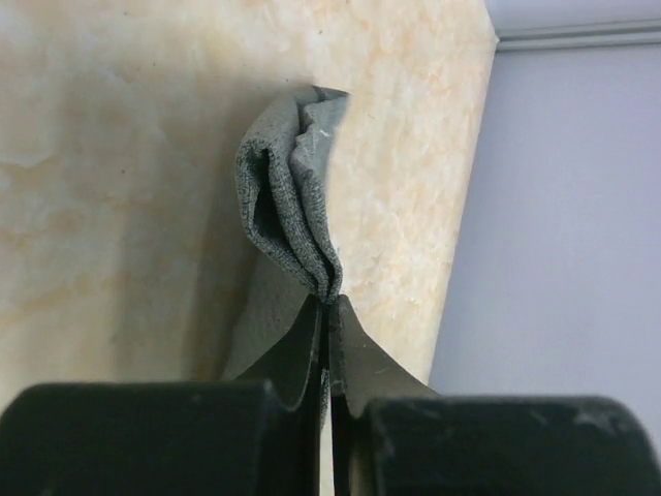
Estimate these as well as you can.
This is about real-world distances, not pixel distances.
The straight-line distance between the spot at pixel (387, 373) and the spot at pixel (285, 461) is 1.5 inches.
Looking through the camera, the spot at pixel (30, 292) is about 7.5 inches away.
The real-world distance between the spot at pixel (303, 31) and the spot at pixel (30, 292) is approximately 9.5 inches.
